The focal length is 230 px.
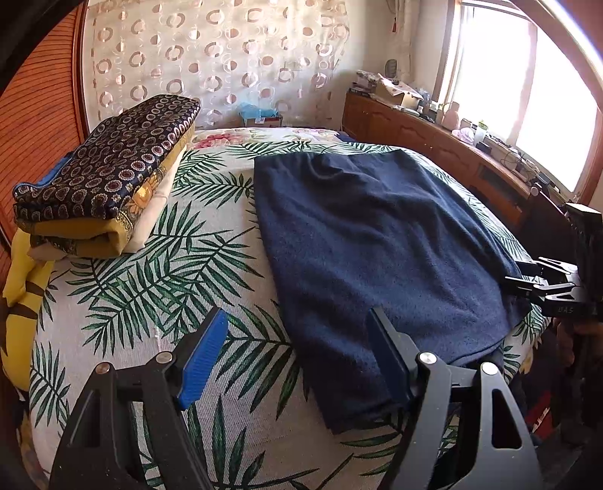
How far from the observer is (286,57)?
1376 mm

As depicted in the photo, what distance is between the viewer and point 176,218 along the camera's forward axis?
0.209m

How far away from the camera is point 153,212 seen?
0.648 ft

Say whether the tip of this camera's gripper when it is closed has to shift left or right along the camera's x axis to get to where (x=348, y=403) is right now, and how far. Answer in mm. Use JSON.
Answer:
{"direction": "right", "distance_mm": 29}

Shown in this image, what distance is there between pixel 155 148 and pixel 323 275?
20.2 cm

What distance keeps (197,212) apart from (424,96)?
2.003 m

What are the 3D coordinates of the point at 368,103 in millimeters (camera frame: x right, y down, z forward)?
(602, -1262, 1580)

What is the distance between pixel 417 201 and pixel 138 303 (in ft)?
0.900

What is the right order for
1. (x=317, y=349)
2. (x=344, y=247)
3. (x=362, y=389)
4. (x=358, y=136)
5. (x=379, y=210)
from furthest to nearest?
1. (x=358, y=136)
2. (x=379, y=210)
3. (x=344, y=247)
4. (x=317, y=349)
5. (x=362, y=389)

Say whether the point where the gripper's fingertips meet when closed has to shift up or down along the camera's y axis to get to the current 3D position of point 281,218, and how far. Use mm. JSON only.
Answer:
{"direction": "up", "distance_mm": 67}

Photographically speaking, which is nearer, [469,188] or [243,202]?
[243,202]

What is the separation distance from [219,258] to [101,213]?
4.09 inches

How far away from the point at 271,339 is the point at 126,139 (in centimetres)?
26.1

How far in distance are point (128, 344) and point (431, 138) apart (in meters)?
1.641

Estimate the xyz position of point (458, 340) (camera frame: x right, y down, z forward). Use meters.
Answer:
(0.113, 0.060, 0.125)

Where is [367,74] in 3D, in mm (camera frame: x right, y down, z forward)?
(610, -1545, 1479)

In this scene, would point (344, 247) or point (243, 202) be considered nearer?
point (344, 247)

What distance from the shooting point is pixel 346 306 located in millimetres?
145

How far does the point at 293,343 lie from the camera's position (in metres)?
0.138

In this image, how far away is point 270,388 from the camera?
117mm

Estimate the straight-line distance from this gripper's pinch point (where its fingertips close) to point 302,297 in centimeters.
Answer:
2.5

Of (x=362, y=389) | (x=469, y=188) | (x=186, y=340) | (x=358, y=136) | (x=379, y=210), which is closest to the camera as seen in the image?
(x=186, y=340)

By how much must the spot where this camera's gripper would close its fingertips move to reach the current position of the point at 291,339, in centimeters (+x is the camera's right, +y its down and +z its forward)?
(-0.2, 1.8, 0.9)

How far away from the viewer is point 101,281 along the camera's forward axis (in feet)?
0.468

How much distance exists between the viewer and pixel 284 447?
92 millimetres

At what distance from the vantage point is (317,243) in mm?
188
